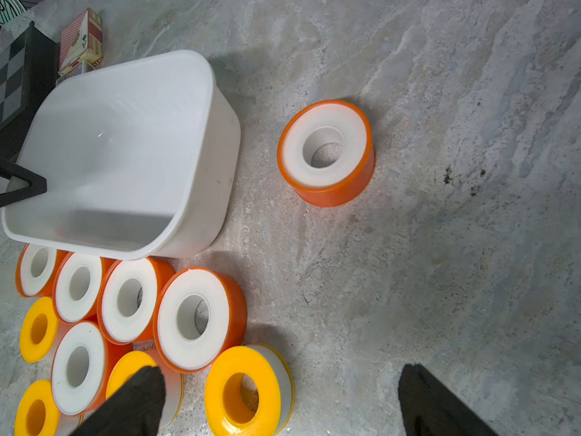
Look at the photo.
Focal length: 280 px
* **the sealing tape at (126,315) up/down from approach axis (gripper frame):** down by 9.2cm
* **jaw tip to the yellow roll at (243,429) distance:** 11.0cm
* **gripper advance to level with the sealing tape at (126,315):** 12.4cm
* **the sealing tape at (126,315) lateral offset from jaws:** left by 13.2cm
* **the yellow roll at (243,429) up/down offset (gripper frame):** down by 10.0cm
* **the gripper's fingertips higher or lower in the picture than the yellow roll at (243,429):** higher
